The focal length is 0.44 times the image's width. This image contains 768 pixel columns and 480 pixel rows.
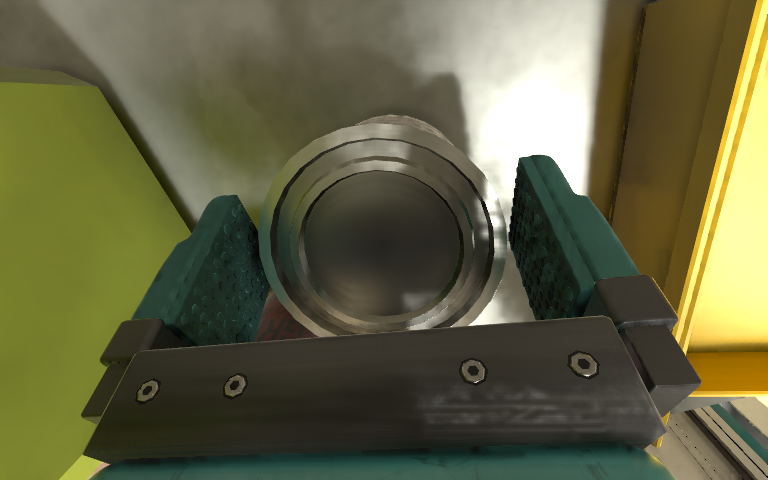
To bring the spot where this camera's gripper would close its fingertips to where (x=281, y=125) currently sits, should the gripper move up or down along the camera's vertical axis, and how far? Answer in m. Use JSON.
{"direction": "up", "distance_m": 0.055}

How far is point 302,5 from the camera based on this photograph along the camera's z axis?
6.90 inches

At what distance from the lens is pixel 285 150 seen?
0.20 meters

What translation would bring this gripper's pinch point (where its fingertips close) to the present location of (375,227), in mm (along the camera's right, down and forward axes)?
(-2, 4, -8)

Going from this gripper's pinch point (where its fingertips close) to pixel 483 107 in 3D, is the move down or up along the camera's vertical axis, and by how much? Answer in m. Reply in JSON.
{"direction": "up", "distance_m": 0.062}

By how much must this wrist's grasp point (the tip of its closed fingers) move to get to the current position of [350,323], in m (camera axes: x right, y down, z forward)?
(-0.011, 0.040, 0.004)

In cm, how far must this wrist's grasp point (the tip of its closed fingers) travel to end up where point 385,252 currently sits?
1.4

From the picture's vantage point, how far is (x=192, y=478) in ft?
0.18

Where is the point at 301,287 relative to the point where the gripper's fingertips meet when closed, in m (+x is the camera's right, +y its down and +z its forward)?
(-0.030, 0.027, 0.003)

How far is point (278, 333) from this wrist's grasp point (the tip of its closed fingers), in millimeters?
86

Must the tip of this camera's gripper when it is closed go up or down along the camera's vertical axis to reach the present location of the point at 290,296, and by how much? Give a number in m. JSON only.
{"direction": "down", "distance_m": 0.030}

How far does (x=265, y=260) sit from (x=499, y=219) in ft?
0.27

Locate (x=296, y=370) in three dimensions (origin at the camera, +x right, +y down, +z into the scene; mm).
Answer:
(-16, 24, 65)

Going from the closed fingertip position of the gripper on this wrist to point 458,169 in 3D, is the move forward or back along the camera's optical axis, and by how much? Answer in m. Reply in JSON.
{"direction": "back", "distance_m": 0.019}

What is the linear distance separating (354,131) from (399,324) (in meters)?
0.07

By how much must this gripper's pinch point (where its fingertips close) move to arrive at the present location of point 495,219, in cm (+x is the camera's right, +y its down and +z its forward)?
(3.8, 0.2, -1.6)

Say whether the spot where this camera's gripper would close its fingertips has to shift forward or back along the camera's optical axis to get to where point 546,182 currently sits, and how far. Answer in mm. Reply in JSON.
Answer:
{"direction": "back", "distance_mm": 31}

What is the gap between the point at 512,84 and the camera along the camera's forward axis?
0.595 feet

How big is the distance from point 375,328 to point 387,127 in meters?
0.07

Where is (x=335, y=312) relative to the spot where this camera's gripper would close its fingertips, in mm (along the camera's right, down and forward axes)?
(-17, 36, 2)
